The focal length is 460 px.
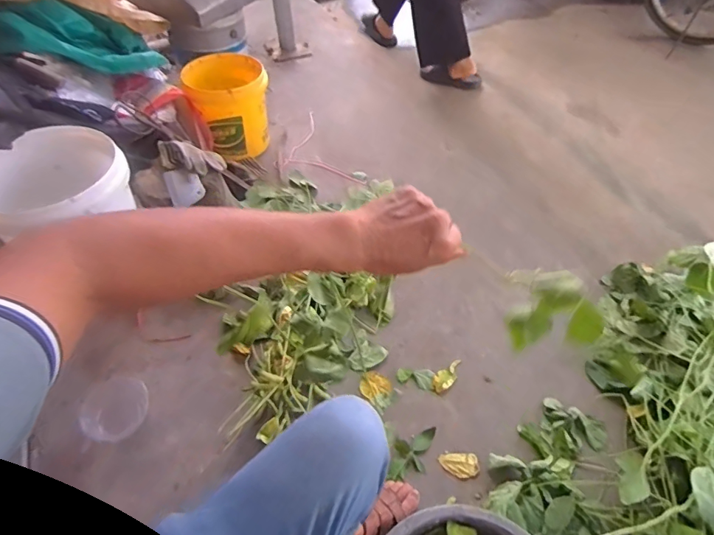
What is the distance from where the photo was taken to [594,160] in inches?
65.54

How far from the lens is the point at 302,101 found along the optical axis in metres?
1.810

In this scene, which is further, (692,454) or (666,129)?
(666,129)

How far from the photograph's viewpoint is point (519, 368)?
3.626 ft

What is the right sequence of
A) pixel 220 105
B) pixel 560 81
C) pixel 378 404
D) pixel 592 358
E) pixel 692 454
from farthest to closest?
1. pixel 560 81
2. pixel 220 105
3. pixel 592 358
4. pixel 692 454
5. pixel 378 404

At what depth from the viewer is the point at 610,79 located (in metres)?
2.012

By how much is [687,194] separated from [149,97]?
183.6cm

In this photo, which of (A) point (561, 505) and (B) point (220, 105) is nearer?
(A) point (561, 505)

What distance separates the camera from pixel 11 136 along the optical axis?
101.2 cm

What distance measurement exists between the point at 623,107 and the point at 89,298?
2.113 meters

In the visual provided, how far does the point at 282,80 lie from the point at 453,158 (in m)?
0.842

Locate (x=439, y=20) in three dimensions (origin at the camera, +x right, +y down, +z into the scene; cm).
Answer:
(33.6, -101.1, 188.0)

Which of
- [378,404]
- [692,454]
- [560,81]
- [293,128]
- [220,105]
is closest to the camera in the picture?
[378,404]

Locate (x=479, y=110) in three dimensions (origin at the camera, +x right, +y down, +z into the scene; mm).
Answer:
(500, -641, 1873)

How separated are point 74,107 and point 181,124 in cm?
35.0

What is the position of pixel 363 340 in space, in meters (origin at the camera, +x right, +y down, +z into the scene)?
(0.016, 0.180, 1.138)

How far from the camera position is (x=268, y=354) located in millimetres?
1032

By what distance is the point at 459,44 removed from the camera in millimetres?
1908

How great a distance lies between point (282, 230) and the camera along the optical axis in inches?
14.98

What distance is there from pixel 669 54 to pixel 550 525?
2139mm

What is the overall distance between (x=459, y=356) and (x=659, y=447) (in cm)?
42.8

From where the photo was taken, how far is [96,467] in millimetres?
951

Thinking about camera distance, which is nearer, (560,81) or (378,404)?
(378,404)
